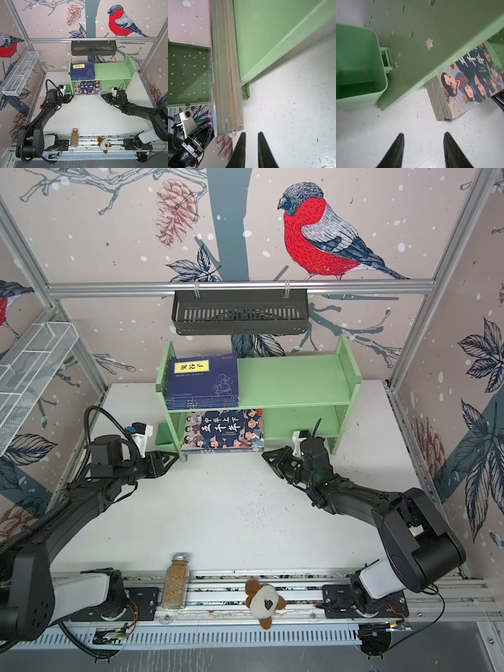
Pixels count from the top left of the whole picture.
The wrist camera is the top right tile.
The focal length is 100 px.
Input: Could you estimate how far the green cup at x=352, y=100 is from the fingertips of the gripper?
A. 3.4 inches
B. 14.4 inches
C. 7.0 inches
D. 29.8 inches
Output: A
